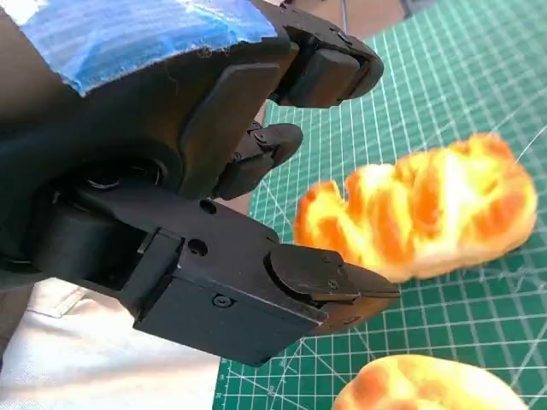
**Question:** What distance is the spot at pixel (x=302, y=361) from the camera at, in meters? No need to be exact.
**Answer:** About 0.18 m

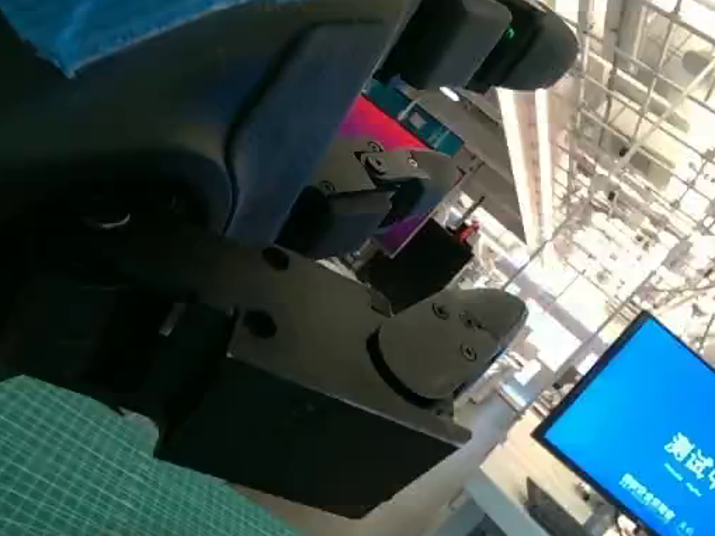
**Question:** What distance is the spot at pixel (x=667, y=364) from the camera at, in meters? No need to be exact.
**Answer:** About 1.05 m

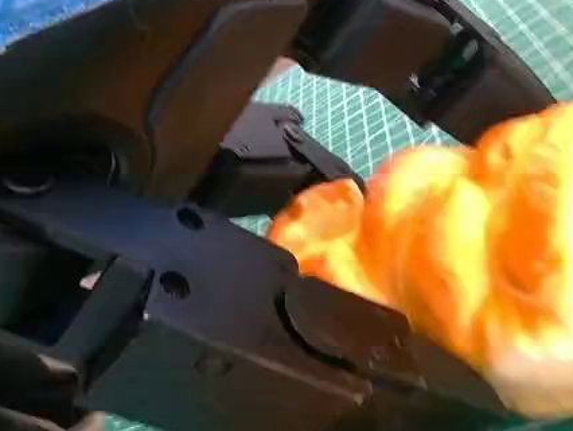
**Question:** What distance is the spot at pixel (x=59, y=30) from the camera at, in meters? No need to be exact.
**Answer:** About 0.05 m

